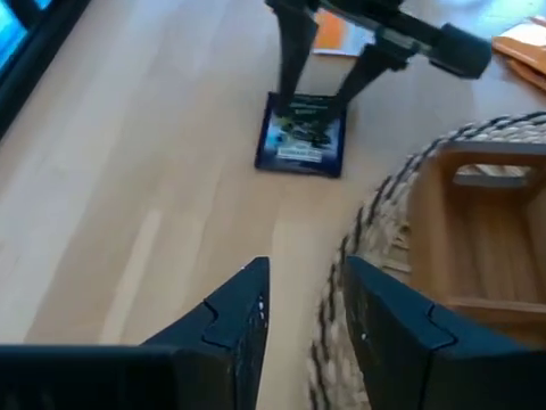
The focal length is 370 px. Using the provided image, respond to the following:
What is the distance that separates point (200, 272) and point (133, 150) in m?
0.12

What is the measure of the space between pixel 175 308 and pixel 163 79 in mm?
205

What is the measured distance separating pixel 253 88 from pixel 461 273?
0.709 feet

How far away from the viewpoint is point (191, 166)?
0.28 m

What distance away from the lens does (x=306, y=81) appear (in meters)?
0.32

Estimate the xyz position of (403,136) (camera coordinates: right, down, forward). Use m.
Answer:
(0.101, -0.053, 0.283)

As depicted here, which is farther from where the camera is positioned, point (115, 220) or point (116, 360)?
point (115, 220)

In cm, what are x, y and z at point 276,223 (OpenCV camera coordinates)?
(0.3, 1.3, 25.4)

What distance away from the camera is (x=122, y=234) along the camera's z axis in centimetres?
25.7

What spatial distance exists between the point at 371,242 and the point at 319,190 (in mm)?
52

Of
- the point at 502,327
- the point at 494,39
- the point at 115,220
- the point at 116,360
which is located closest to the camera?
the point at 116,360

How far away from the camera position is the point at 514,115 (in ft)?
0.93

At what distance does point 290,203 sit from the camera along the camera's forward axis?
0.26 m

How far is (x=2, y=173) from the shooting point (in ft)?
0.95

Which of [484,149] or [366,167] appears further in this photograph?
[366,167]

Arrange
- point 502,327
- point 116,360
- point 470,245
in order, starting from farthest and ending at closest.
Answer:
point 470,245
point 502,327
point 116,360

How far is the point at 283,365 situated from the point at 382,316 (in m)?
0.14

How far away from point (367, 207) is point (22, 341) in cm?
23.7

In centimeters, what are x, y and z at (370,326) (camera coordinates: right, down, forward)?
(2.5, 3.1, 9.4)

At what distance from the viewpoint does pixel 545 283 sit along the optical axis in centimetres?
20.4

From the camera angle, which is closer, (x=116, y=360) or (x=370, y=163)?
(x=116, y=360)

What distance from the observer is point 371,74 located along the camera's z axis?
0.797 ft

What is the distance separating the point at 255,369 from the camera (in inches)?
3.11
